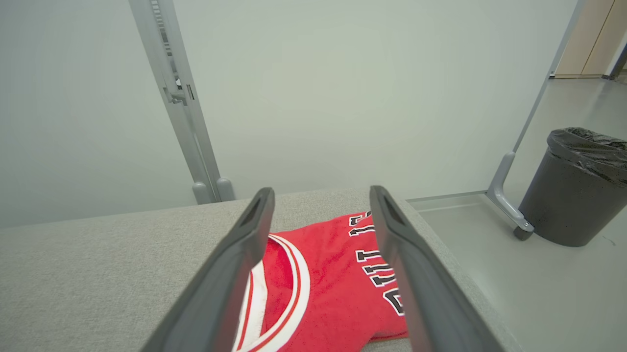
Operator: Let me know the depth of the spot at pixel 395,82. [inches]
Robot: 25.2 inches
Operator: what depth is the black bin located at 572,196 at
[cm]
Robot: 66.6 centimetres
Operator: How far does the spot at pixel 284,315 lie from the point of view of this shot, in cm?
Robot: 23.0 centimetres
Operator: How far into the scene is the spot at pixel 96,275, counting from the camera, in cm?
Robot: 28.5 centimetres
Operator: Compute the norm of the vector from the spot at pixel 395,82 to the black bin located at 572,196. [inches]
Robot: 24.8 inches
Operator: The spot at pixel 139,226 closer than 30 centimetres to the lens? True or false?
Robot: false
